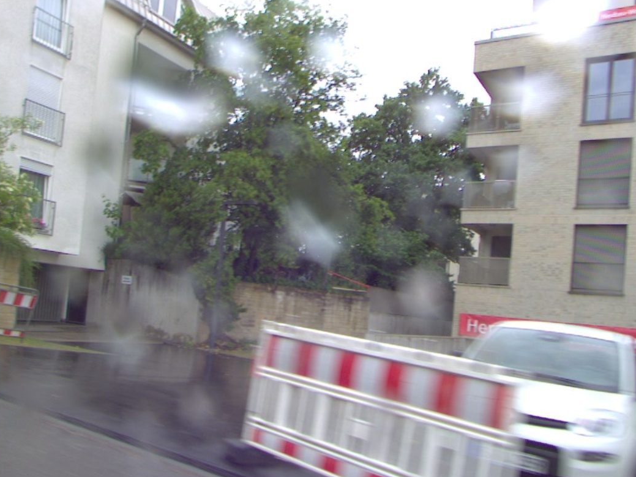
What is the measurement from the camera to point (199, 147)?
70.9 feet

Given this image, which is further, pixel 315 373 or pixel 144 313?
pixel 144 313

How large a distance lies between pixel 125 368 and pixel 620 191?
59.5ft

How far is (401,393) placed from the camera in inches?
156

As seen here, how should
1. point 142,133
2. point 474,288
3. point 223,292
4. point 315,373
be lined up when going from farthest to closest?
1. point 474,288
2. point 142,133
3. point 223,292
4. point 315,373

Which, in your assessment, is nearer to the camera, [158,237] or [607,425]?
[607,425]

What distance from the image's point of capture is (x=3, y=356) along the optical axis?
37.7 ft

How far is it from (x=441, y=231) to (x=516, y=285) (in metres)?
14.8

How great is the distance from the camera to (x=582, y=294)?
21.5 m

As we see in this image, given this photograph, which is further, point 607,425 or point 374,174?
point 374,174

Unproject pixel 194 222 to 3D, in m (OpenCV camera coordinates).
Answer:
(-4.06, -0.49, 19.58)

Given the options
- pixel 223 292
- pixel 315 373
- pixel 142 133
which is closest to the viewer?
pixel 315 373

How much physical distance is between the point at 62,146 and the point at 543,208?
16788mm

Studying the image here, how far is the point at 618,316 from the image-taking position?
2089 cm

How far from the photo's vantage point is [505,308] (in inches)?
892

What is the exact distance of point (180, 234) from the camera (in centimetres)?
1977

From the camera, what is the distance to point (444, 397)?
3.77 meters

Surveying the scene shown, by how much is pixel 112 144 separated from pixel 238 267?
21.1 feet

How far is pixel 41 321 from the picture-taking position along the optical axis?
2209cm

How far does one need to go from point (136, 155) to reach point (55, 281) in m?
6.17

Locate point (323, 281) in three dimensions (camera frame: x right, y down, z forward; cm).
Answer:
(19, 180, 2612)

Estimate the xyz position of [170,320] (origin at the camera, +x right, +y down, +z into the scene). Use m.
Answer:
(-5.05, 2.69, 20.17)

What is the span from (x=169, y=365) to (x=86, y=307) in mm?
5003
